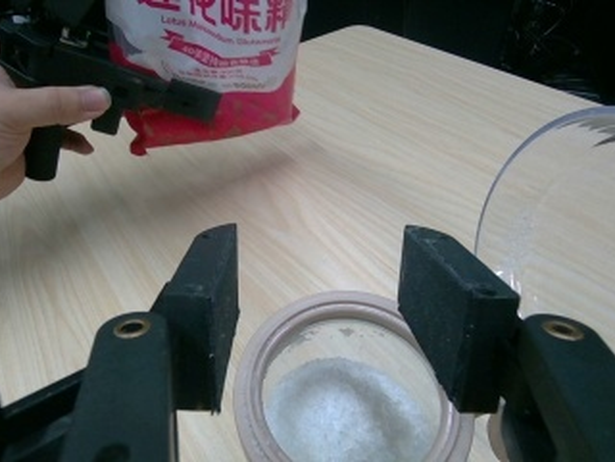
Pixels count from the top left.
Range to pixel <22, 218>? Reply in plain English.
Somewhere near 34.9 cm.

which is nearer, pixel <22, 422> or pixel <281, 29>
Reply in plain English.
It looks like pixel <22, 422> is nearer.

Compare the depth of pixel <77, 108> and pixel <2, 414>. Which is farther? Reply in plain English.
The farther one is pixel <77, 108>.

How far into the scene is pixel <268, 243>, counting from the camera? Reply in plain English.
It's about 31.9 cm away.

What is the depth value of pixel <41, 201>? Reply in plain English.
Close to 36.5 cm.

